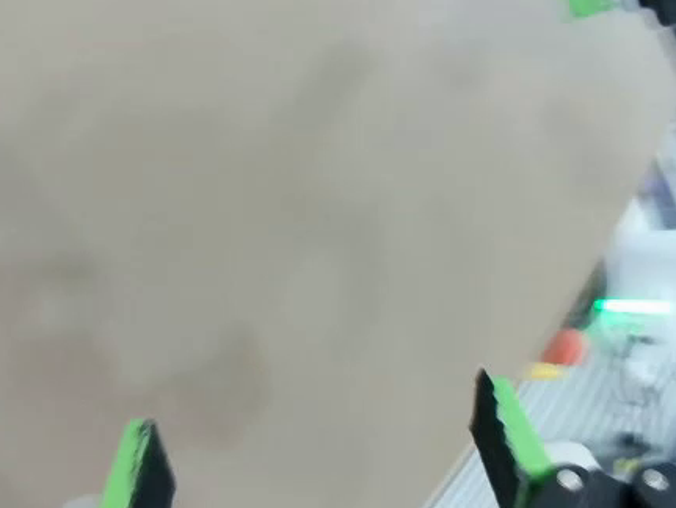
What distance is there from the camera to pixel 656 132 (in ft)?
1.919

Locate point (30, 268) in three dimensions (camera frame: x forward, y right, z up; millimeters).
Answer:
(256, -153, -7)

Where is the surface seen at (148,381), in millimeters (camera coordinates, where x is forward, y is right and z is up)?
(283, -99, -68)

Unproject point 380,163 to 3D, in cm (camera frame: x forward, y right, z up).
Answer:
(37.0, 2.8, 5.9)

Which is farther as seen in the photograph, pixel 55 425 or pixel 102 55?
pixel 102 55

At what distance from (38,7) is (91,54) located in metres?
0.043

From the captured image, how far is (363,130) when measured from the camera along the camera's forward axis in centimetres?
36.6

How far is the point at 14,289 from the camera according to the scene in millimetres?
251

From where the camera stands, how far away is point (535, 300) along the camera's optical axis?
1.453 feet

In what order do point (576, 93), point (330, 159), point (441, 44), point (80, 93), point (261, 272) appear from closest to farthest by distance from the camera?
1. point (80, 93)
2. point (261, 272)
3. point (330, 159)
4. point (441, 44)
5. point (576, 93)

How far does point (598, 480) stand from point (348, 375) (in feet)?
0.789

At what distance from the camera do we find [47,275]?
0.261 meters

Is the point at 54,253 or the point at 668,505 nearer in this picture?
the point at 668,505

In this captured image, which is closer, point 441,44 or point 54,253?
point 54,253

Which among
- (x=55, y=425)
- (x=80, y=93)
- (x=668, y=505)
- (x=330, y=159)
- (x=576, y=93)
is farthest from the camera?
(x=576, y=93)

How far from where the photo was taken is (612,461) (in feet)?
2.166

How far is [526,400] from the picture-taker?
63.1 centimetres

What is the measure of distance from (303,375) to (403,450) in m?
0.095

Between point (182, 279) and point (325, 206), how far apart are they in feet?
0.328

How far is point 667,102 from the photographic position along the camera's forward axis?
61.1 cm

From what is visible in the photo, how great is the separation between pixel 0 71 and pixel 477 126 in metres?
0.331

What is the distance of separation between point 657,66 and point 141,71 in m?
0.616

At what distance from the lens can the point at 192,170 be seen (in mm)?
305
